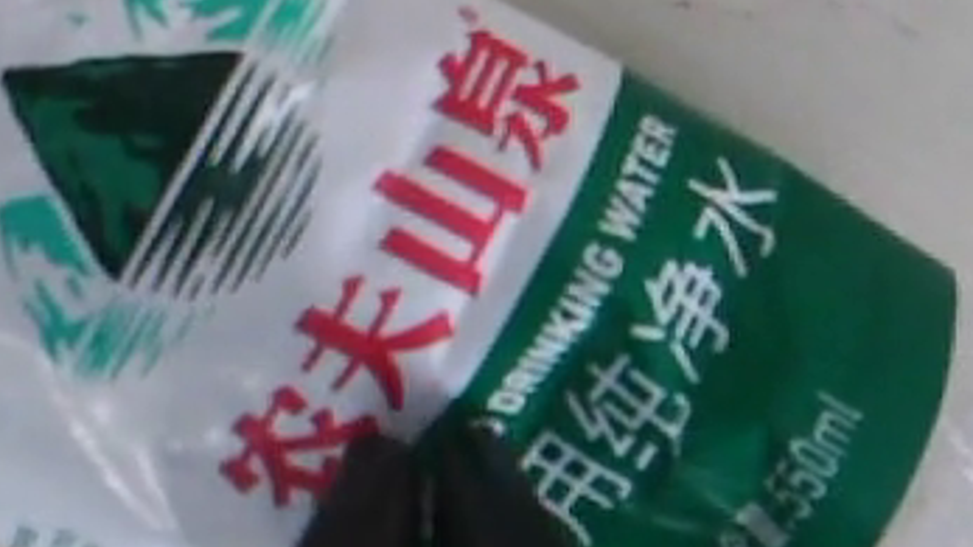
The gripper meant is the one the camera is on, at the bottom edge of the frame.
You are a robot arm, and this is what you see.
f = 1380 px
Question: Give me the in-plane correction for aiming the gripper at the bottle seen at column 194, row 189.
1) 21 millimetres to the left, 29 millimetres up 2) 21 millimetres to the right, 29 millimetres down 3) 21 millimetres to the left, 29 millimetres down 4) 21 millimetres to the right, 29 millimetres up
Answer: 1)

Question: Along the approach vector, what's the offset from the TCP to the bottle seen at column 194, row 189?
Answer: 8 millimetres

